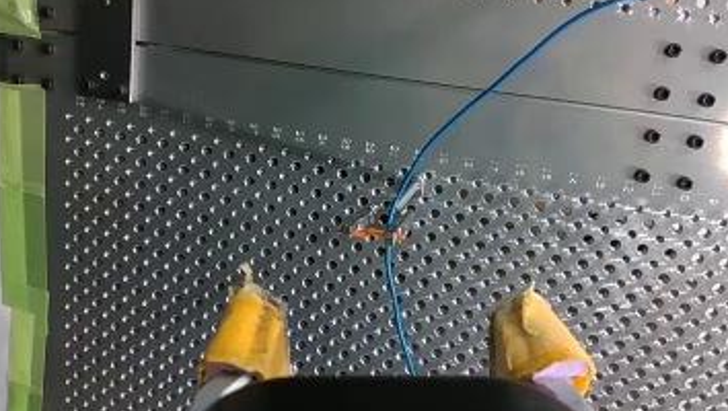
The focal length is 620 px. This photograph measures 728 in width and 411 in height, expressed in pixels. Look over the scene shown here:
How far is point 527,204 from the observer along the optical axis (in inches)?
18.91

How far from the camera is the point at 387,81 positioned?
0.486 meters

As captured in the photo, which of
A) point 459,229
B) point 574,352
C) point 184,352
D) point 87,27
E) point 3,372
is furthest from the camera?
point 3,372

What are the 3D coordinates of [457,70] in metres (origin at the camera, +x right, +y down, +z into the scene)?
(0.071, -0.102, 0.471)

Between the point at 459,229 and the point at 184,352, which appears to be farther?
the point at 184,352

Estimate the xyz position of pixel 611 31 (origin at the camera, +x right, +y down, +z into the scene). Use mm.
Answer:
(177, -124, 442)

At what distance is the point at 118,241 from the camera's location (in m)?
0.570

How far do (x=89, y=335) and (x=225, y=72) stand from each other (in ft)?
0.950

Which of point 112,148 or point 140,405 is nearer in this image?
point 112,148

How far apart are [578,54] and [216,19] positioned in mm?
282

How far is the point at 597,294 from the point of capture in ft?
1.582

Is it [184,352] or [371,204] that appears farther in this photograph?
[184,352]

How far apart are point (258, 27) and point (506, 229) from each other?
0.255 m

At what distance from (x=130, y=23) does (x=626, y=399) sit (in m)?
0.506

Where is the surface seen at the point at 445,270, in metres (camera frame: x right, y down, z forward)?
(0.067, 0.053, 0.506)

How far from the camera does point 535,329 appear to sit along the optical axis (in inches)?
4.71

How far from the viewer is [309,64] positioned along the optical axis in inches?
19.56

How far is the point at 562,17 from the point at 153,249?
15.49 inches

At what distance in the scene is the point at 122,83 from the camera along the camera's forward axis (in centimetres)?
53.1

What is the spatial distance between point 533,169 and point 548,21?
10.8cm

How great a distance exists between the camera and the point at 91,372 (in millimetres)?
607

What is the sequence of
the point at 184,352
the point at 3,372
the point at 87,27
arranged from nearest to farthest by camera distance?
the point at 87,27
the point at 184,352
the point at 3,372

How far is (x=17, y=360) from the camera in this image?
24.60 inches
